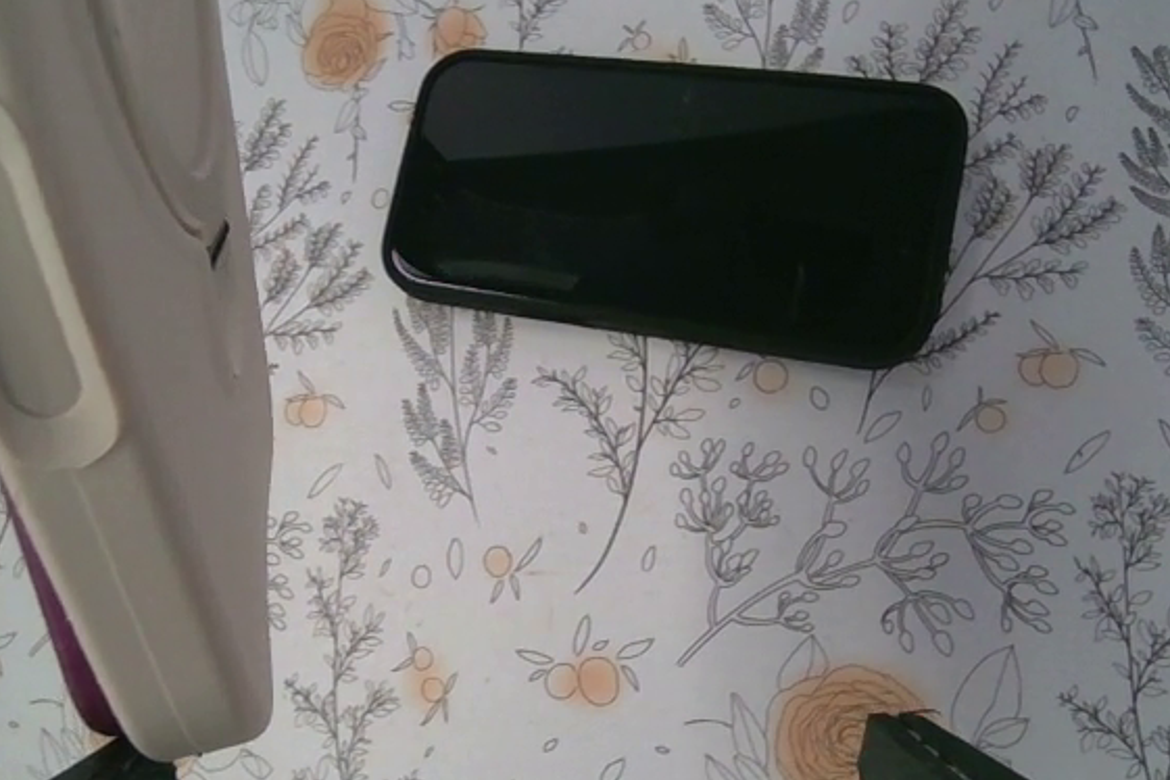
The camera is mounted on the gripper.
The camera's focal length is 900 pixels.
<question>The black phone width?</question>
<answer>About 77 millimetres across.</answer>
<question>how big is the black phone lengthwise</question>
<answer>Looks like 151 millimetres.</answer>
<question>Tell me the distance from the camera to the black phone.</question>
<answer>242 millimetres.</answer>
